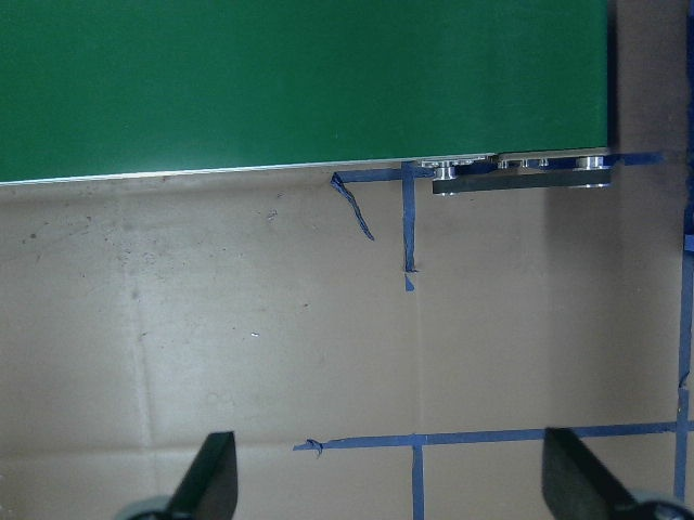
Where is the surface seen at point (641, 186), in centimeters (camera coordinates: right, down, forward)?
(24.7, -6.2, 42.6)

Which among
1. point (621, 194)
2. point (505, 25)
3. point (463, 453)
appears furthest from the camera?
point (463, 453)

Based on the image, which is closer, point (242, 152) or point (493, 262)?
point (242, 152)

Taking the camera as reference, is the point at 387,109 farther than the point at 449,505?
No

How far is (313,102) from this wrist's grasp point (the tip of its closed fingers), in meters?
0.259

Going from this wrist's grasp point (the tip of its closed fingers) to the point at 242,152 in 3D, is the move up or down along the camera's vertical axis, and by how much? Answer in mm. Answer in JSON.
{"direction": "up", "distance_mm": 134}

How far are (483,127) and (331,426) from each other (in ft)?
0.946

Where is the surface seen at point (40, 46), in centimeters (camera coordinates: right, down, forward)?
(-21.8, -15.1, 35.4)

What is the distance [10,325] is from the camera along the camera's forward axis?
45.4 cm

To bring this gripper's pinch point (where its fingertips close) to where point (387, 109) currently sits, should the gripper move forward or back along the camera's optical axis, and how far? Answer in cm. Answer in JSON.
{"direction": "forward", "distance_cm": 19.3}

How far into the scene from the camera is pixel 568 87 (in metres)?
0.348

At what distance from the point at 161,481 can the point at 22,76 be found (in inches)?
14.21

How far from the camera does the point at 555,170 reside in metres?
0.362

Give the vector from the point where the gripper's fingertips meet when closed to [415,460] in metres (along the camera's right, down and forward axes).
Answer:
(0.049, 0.126, 0.301)

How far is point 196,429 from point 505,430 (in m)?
0.281

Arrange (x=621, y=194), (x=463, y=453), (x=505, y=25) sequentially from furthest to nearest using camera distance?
(x=463, y=453) > (x=621, y=194) > (x=505, y=25)

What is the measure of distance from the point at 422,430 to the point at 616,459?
17.9cm

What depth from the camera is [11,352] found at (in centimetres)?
45.8

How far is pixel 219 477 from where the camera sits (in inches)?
5.04

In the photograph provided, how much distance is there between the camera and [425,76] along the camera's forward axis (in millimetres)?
350

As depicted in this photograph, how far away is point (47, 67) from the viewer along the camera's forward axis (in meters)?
0.355

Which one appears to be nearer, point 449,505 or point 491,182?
point 491,182

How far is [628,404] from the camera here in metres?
0.450

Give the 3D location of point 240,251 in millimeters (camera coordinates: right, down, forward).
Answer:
(-95, -7, 441)

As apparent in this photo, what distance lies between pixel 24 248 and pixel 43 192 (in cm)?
5.4

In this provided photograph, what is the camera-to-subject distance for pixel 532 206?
0.431m

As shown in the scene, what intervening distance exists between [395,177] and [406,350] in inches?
6.03
